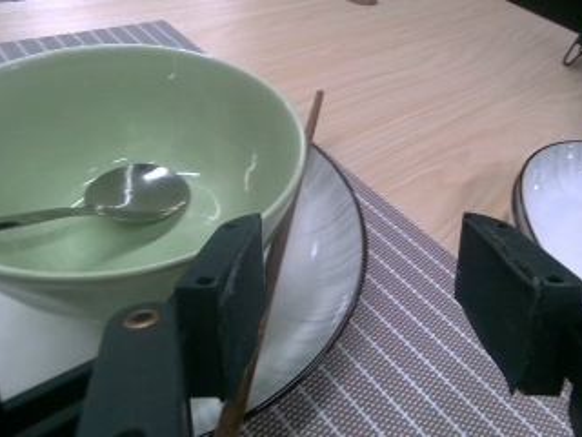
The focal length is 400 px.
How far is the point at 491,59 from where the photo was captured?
0.409 m

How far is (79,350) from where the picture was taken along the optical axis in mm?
154

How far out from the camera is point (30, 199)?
15.9 cm

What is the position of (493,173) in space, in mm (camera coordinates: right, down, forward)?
(146, -32, 272)

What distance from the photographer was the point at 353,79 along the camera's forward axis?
337 mm

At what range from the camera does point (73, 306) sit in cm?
10.8

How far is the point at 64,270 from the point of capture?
0.165 m

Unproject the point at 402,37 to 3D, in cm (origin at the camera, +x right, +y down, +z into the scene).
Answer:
(12.1, -19.5, 41.4)

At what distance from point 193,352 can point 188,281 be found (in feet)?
0.042

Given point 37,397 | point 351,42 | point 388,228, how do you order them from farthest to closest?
point 351,42 > point 388,228 > point 37,397

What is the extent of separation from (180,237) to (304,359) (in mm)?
82

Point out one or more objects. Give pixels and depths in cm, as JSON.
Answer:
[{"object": "spoon", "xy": [133, 193], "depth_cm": 17.9}, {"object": "green bowl", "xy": [75, 137], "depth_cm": 17.6}, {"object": "plate", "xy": [324, 264], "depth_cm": 18.1}]

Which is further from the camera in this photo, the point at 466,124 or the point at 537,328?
the point at 466,124

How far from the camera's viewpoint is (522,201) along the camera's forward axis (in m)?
0.192

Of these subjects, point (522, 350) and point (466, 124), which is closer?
point (522, 350)

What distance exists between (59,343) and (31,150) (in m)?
0.075

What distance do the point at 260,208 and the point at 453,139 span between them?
0.628ft

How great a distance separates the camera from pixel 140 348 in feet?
0.201
